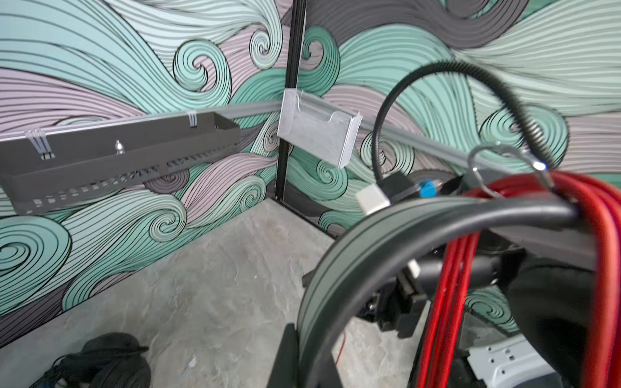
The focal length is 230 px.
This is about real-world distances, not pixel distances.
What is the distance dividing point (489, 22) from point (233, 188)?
2.648 ft

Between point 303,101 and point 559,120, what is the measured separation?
602 millimetres

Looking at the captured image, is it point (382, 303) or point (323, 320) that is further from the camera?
point (382, 303)

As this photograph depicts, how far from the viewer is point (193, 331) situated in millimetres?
536

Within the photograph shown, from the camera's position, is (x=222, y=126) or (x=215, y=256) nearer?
(x=222, y=126)

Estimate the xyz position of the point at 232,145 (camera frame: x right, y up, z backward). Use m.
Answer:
(-0.197, 0.113, -0.571)

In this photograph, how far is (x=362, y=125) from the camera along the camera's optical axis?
0.726 m

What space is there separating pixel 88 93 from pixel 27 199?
0.227 metres

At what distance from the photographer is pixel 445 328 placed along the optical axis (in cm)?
11.0

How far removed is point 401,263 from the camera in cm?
6.1

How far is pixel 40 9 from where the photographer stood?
351 millimetres

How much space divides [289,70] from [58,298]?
877mm

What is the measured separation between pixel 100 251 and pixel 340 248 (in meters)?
0.732

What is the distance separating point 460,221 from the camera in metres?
0.060

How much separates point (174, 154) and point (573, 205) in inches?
20.63

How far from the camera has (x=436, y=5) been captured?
555 millimetres

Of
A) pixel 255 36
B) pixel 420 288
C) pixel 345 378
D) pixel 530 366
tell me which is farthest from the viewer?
pixel 255 36

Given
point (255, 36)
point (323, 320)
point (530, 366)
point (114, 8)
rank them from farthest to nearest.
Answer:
1. point (255, 36)
2. point (114, 8)
3. point (530, 366)
4. point (323, 320)

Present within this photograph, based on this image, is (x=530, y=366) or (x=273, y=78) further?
(x=273, y=78)

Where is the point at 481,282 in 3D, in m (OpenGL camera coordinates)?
(0.172, -0.084, -0.237)

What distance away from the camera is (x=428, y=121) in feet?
2.103

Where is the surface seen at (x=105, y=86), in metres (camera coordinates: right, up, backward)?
(-0.408, 0.199, -0.446)

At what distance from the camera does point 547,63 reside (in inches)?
19.22
